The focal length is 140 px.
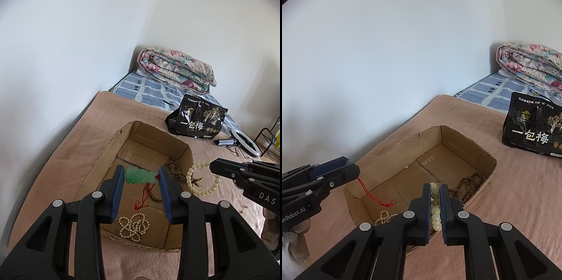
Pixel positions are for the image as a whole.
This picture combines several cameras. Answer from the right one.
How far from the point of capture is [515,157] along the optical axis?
29.6cm

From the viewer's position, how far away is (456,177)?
279mm

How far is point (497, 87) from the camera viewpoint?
0.677 meters

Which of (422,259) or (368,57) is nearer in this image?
(422,259)

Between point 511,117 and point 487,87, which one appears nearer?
point 511,117

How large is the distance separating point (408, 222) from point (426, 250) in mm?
185

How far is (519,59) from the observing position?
656 mm

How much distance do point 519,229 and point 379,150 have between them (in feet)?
1.274

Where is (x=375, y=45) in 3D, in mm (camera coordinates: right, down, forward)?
(-124, -248, 294)

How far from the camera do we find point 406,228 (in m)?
0.064

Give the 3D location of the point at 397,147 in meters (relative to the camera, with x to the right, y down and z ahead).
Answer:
(-0.052, 0.016, 0.292)

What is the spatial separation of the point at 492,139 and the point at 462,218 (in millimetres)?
345

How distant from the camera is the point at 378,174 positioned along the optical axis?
0.280 m

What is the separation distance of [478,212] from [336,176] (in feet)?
0.776

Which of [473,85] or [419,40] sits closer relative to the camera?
[419,40]

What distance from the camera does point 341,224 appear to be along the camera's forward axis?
0.764ft

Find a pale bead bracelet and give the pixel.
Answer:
(435, 203)

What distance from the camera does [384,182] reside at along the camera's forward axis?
0.295m
